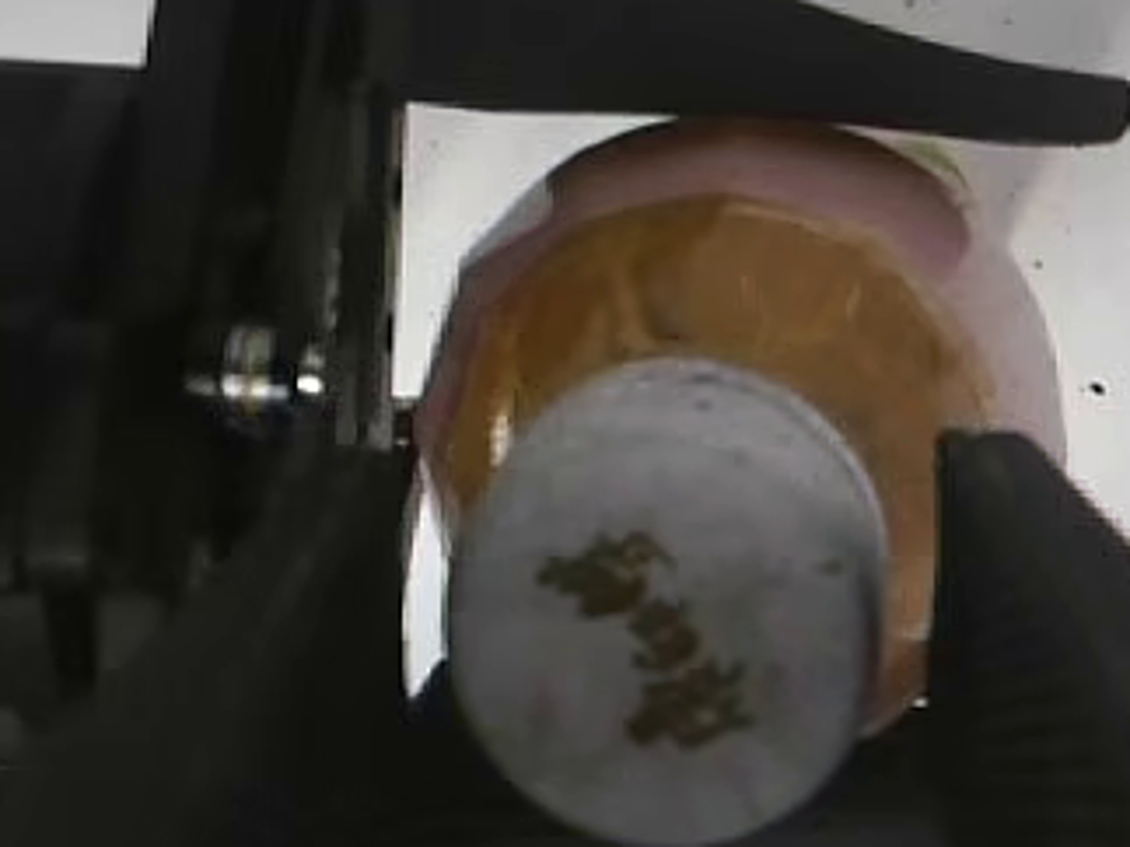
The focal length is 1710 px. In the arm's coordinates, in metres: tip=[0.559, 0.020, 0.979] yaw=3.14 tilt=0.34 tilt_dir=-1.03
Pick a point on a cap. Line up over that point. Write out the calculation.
Cap: at (662, 610)
Where the gripper would land: (670, 572)
Error right in the picture ≈ 0.002 m
Error up in the picture ≈ 0.003 m
Picture right, in the arm's axes = (cos(yaw), sin(yaw)) = (cos(3.14), sin(3.14)) = (-1.000, 0.002)
Picture up, in the arm's axes = (-sin(yaw), cos(yaw)) = (-0.002, -1.000)
Move = error right × picture right + error up × picture up = 0.002 × (-1.000, 0.002) + 0.003 × (-0.002, -1.000) = (-0.002, -0.003) m
Target = tip + move = (0.559, 0.020) + (-0.002, -0.003) = (0.557, 0.017) m
Distance to move = √((-0.002)² + (-0.003)²) = 0.004 m
Lined up before moving (within 0.02 m)? 0.004 < 0.02, so yes
